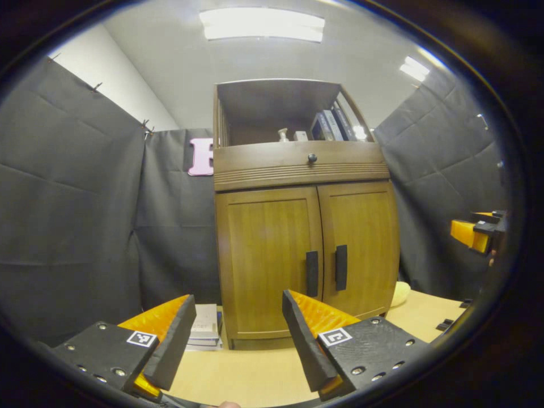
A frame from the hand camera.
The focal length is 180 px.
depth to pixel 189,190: 107.9 centimeters
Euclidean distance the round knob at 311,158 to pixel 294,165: 5.9 centimeters
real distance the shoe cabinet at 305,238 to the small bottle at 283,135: 59.5 centimeters
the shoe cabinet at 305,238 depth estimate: 48.6 centimeters
